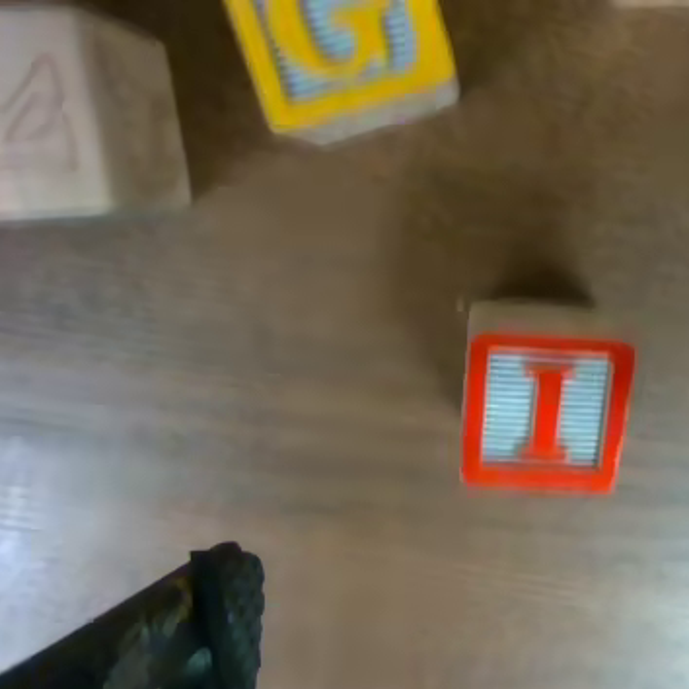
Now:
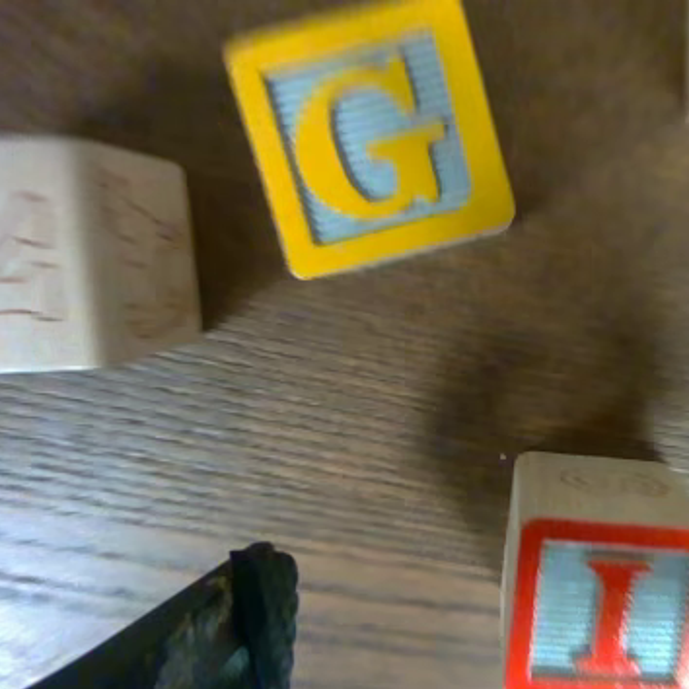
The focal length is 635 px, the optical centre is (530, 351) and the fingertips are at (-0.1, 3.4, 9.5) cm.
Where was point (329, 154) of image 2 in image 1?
[297, 19]
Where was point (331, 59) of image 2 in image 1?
out of view
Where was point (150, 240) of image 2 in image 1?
[144, 106]
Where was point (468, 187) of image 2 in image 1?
[414, 52]
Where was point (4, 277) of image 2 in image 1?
[26, 133]
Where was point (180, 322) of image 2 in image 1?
[172, 184]
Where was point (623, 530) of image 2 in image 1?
[554, 341]
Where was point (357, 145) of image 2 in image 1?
[320, 12]
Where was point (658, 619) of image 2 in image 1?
[585, 414]
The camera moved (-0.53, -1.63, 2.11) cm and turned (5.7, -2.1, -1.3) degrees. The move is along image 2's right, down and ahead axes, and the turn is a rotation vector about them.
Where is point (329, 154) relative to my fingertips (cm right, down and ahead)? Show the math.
Same point in image 1: (297, 19)
Lens distortion: too large to triangulate
Depth by eye ≈ 8.2 cm
Right of the camera = (x - centre x) * depth / focal length = (329 - 530) * 8.2 / 635 = -2.6 cm
Down from the camera = (y - centre y) * depth / focal length = (154 - 351) * 8.2 / 635 = -2.5 cm
From the fingertips = (right, down, depth) - fingertips = (-2.6, -2.5, 8.2) - (-0.1, 3.4, 9.5) = (-2.5, -5.9, -1.3) cm
Is that point where the fingertips would close? no
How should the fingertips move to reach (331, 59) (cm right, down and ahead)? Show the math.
Same point in image 1: out of view, so can't triangulate
Depth by eye ≈ 8.0 cm
Right of the camera = (x - centre x) * depth / focal length = (331 - 530) * 8.0 / 635 = -2.5 cm
Down from the camera = (y - centre y) * depth / focal length = (59 - 351) * 8.0 / 635 = -3.7 cm
From the fingertips = (right, down, depth) - fingertips = (-2.5, -3.7, 8.0) - (-0.1, 3.4, 9.5) = (-2.4, -7.1, -1.5) cm
Is that point where the fingertips would close? no
